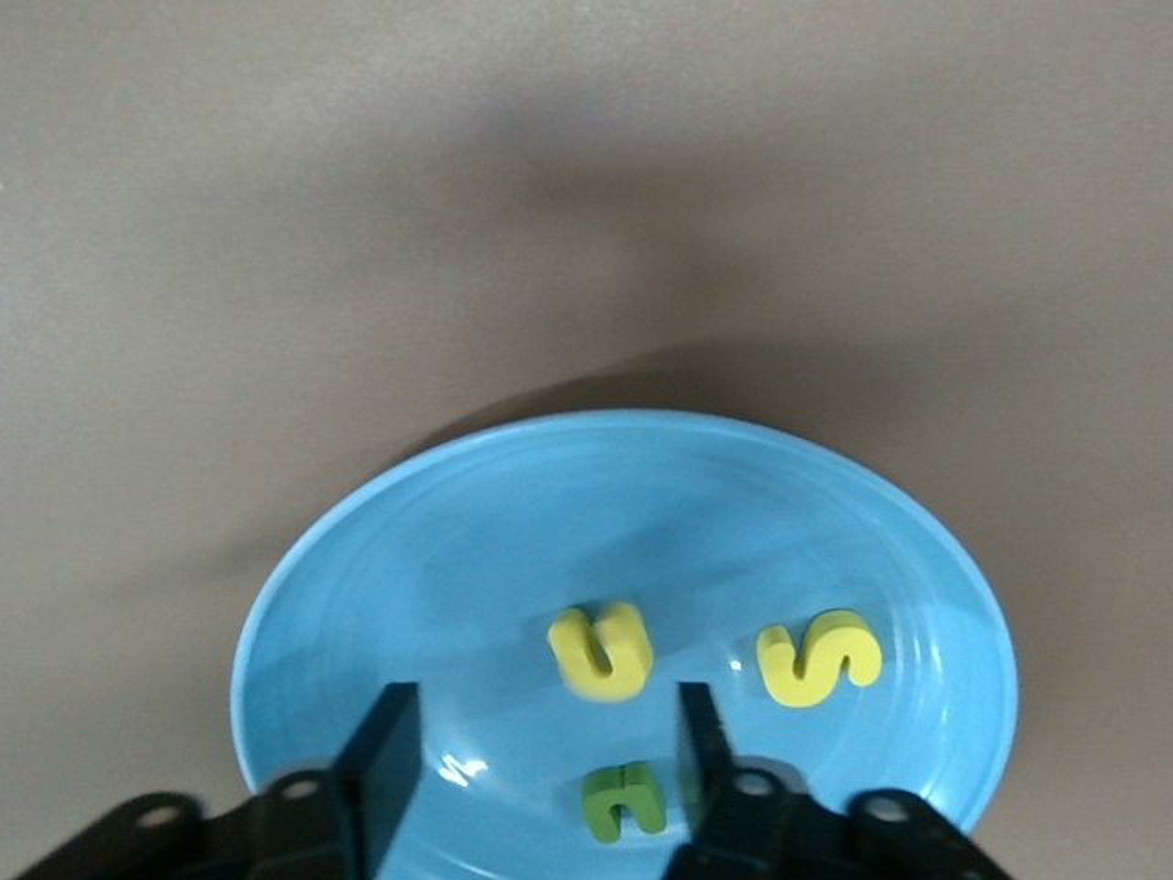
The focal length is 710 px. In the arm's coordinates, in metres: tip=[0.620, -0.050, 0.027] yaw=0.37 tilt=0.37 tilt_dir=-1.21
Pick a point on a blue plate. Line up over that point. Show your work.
Blue plate: at (459, 550)
Spot straight below the gripper: (552, 656)
Gap right in the image ≈ -0.021 m
Gap up in the image ≈ 0.031 m
Image right, in the arm's axes = (cos(yaw), sin(yaw)) = (cos(0.37), sin(0.37)) = (0.932, 0.362)
Image up, in the arm's axes = (-sin(yaw), cos(yaw)) = (-0.362, 0.932)
Move = gap right × image right + gap up × image up = -0.021 × (0.932, 0.362) + 0.031 × (-0.362, 0.932) = (-0.031, 0.021) m
Target = tip + move = (0.620, -0.050) + (-0.031, 0.021) = (0.589, -0.029) m
Length of the move = √((-0.031)² + 0.021²) = 0.037 m
Lined up to begin with (within 0.02 m)? 0.037 ≥ 0.02, so no
